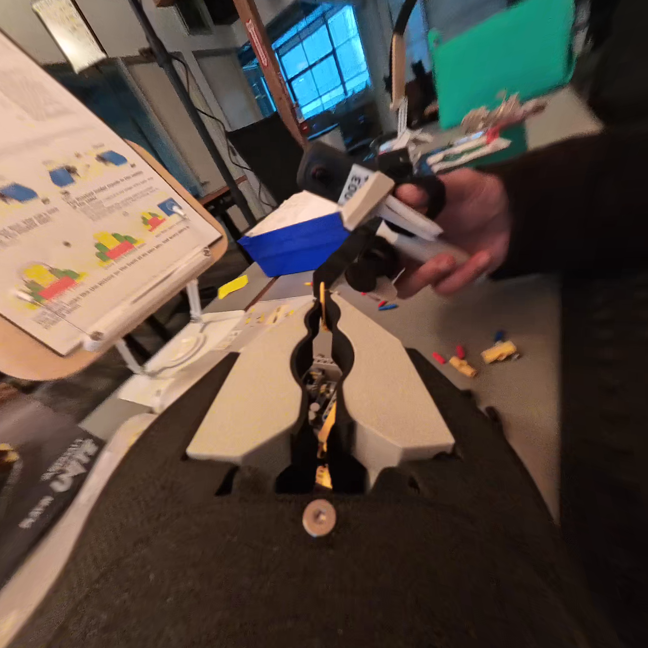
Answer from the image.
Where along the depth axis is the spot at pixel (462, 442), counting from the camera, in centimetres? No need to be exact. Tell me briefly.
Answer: In camera coordinates, the spot at pixel (462, 442) has a depth of 7 cm.
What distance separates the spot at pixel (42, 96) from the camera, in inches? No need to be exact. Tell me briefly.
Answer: The depth of the spot at pixel (42, 96) is 16 in.
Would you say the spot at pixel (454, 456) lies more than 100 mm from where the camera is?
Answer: no
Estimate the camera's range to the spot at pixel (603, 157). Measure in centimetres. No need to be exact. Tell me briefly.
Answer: The z-distance from the camera to the spot at pixel (603, 157) is 20 cm.
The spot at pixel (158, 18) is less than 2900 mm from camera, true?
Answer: no
